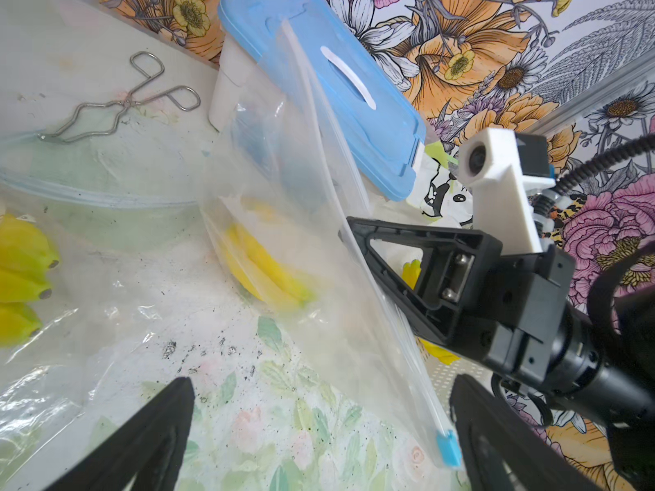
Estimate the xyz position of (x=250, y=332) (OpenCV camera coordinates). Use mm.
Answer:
(-102, 108, 368)

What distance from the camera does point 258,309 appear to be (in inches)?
15.21

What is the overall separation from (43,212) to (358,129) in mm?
368

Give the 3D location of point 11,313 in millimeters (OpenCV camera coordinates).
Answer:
(-238, 48, 207)

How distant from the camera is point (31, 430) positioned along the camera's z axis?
0.757 ft

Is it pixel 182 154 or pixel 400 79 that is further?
pixel 400 79

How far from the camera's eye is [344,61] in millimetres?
425

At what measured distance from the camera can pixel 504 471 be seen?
81mm

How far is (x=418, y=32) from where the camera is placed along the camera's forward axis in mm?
537

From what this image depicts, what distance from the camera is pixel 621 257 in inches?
24.42

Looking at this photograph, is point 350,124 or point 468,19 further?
point 468,19

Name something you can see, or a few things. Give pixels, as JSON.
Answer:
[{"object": "blue slider", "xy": [448, 449]}, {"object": "zip-top bag", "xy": [302, 238]}]

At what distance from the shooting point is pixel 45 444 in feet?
0.76

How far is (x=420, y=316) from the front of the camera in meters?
0.17

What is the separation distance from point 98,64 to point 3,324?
1.167ft

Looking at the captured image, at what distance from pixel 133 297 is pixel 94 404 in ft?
0.32

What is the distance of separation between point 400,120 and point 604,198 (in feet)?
1.89
